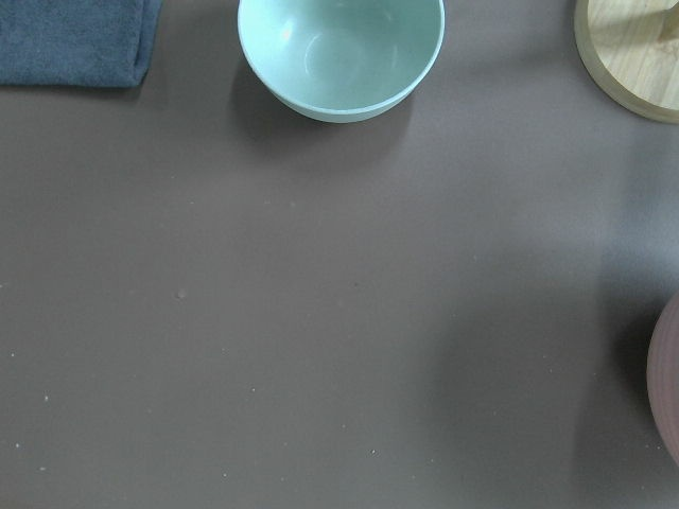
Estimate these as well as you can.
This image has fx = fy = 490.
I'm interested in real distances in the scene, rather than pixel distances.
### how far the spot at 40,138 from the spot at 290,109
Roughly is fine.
Somewhere around 0.19m.

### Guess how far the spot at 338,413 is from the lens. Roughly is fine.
Its depth is about 0.34m.

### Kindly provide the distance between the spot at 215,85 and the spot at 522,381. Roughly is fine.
About 0.31m apart.

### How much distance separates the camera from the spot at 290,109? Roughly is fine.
0.37m.

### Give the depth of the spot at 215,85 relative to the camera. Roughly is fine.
Approximately 0.37m.

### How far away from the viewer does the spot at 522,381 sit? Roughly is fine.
Maybe 0.34m.

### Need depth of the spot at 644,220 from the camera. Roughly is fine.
The depth is 0.36m.

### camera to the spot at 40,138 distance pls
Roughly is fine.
Maybe 0.37m.

